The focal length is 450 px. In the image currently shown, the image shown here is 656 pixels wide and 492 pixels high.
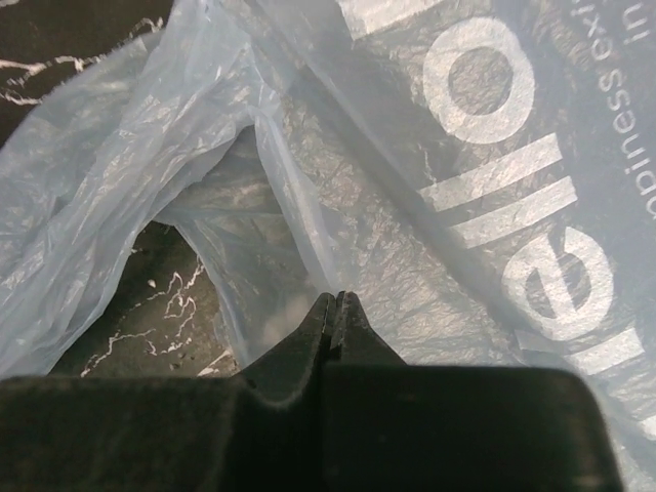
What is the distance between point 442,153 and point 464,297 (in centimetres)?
6.8

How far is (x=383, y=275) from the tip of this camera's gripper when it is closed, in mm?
55

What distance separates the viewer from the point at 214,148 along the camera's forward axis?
6.88 inches

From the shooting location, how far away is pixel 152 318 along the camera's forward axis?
21.2 cm

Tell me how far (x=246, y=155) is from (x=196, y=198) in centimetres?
3.1

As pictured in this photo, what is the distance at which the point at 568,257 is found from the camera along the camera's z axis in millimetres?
174

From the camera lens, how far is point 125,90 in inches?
7.89

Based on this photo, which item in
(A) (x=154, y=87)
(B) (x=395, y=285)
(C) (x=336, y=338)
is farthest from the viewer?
(B) (x=395, y=285)

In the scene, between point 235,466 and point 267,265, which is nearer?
point 235,466

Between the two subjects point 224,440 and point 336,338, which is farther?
point 336,338

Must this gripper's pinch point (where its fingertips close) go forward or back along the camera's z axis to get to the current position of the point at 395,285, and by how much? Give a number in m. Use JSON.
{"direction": "forward", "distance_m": 0.051}

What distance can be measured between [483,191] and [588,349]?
0.079 meters

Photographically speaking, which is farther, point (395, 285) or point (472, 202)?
point (395, 285)

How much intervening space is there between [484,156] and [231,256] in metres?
0.121

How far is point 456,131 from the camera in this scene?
0.555 ft

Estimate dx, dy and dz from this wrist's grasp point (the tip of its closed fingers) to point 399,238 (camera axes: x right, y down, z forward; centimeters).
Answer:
(2.9, -2.3, 4.8)

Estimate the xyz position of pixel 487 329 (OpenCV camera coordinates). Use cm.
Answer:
(7.3, 3.8, 19.9)

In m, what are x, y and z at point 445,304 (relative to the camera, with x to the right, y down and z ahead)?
(0.054, 0.027, 0.200)

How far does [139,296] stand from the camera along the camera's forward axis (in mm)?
212

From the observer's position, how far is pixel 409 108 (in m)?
0.171

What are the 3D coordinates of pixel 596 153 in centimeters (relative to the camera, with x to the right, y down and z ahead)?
(10.9, -3.8, 17.2)

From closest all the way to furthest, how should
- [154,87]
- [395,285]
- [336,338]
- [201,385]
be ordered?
[201,385] → [336,338] → [154,87] → [395,285]

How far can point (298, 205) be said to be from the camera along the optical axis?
19.1 centimetres

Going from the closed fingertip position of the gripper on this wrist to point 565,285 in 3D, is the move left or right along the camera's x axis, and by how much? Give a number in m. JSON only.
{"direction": "right", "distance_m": 0.094}

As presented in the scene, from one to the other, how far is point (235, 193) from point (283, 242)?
3.2cm

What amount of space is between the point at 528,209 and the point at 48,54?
22.7 cm

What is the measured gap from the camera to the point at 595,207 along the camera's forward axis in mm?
173
